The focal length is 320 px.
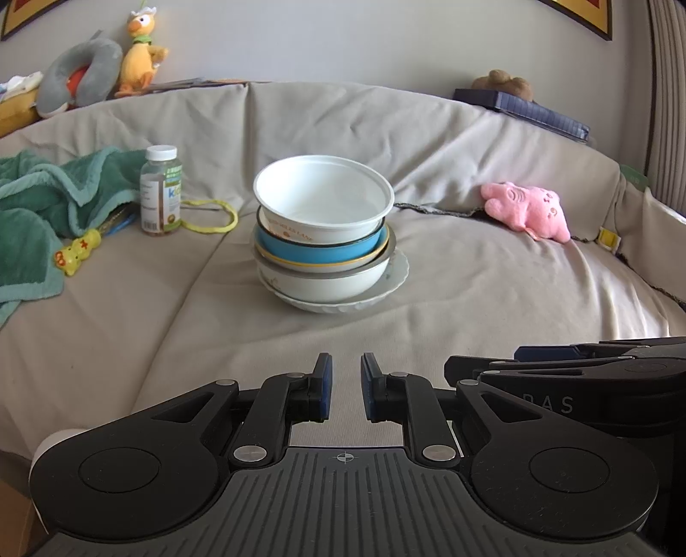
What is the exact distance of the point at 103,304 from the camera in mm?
339

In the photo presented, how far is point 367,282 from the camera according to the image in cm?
34.7

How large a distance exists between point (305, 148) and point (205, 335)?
0.487 metres

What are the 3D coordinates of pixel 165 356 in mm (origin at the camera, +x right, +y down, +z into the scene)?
(-189, 78, 299)

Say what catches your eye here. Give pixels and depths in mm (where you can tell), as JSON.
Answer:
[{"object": "crumpled green blanket", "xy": [47, 206]}, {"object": "yellow cord", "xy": [210, 219]}, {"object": "blue bowl", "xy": [322, 249], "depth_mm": 303}, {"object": "scalloped white plate", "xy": [397, 268], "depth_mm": 388}, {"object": "pink plush", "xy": [525, 210], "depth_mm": 649}, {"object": "clear supplement bottle", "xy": [161, 191]}]

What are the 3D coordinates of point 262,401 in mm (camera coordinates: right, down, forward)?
(-23, 33, 84)

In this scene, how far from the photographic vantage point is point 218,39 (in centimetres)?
67.9

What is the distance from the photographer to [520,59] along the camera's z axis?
0.749m

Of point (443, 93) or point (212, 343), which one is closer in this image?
point (212, 343)

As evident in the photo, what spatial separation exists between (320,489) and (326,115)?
0.704 m

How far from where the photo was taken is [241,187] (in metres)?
0.708

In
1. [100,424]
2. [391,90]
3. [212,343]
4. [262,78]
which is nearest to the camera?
[100,424]

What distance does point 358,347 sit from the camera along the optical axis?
1.077 ft

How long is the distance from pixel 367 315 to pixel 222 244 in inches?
11.87

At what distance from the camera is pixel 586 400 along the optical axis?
0.078 metres

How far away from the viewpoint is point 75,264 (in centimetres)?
37.4

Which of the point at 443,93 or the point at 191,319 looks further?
the point at 443,93

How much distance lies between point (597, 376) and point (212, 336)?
343 mm
